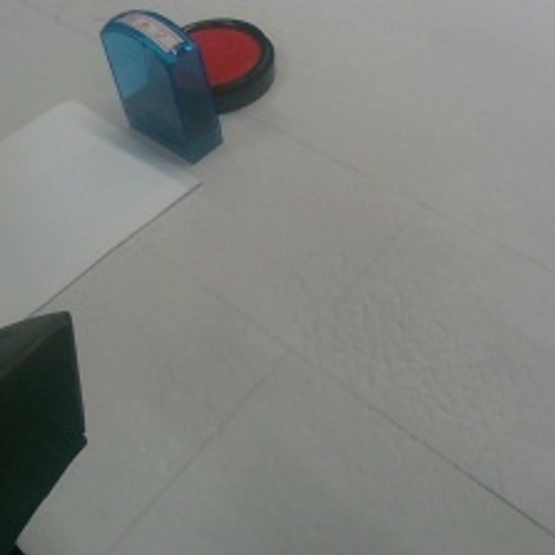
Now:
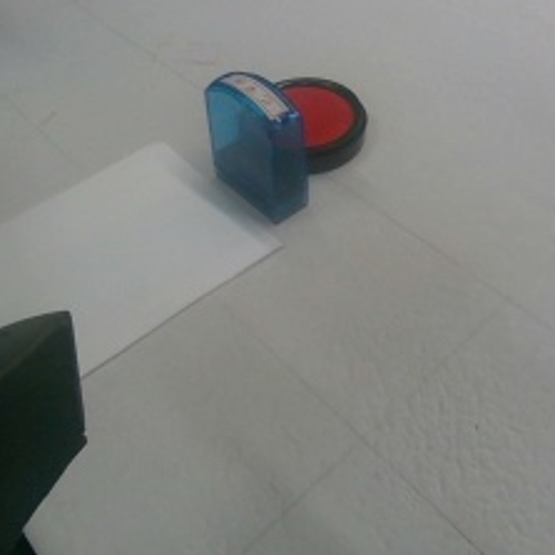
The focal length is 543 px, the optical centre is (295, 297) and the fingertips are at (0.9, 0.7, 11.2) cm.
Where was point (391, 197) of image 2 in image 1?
[305, 125]
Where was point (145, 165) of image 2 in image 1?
[56, 124]
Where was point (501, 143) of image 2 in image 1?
[409, 61]
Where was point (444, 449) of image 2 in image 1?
[370, 347]
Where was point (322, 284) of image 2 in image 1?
[242, 214]
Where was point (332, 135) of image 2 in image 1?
[240, 71]
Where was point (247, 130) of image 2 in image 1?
[147, 68]
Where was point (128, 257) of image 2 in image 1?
[48, 214]
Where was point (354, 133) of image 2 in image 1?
[262, 66]
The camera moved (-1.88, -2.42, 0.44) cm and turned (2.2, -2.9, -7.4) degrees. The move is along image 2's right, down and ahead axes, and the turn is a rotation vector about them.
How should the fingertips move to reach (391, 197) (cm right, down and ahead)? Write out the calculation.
In image 1: (305, 125)
Lens distortion: small
With the camera's turn undone = (305, 125) rotated by (-2.2, 2.9, 7.4) degrees = (353, 152)
Parallax in y = 152 - 197 = -45 px
Pixels from centre = 152 - 297 = -145 px
Depth = (focal length * move down - pixels from centre * move ahead) / parallax = (543 * (-2.42) - (-145) * 0.44) / (-45) = (-1314.06 - (-63.8)) / (-45) = -1250.26 / (-45) = 27.8 cm
Right of the camera = (x - centre x) * depth / focal length = (391 - 295) * 27.8 / 543 = 4.9 cm
Down from the camera = (y - centre y) * depth / focal length = (197 - 297) * 27.8 / 543 = -5.1 cm
From the fingertips = (right, down, depth) - fingertips = (4.9, -5.1, 27.8) - (0.9, 0.7, 11.2) = (4.0, -5.8, 16.6) cm
Between the fingers? no
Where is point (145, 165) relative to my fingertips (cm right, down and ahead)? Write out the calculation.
In image 1: (56, 124)
Lens distortion: small
With the camera's turn undone = (56, 124) rotated by (-2.2, 2.9, 7.4) degrees = (113, 123)
Parallax in y = 123 - 165 = -42 px
Pixels from centre = 123 - 297 = -174 px
Depth = (focal length * move down - pixels from centre * move ahead) / parallax = (543 * (-2.42) - (-174) * 0.44) / (-42) = (-1314.06 - (-76.56)) / (-42) = -1237.5 / (-42) = 29.5 cm
Right of the camera = (x - centre x) * depth / focal length = (145 - 295) * 29.5 / 543 = -8.1 cm
Down from the camera = (y - centre y) * depth / focal length = (165 - 297) * 29.5 / 543 = -7.2 cm
From the fingertips = (right, down, depth) - fingertips = (-8.1, -7.2, 29.5) - (0.9, 0.7, 11.2) = (-9.0, -7.9, 18.3) cm
Between the fingers? no
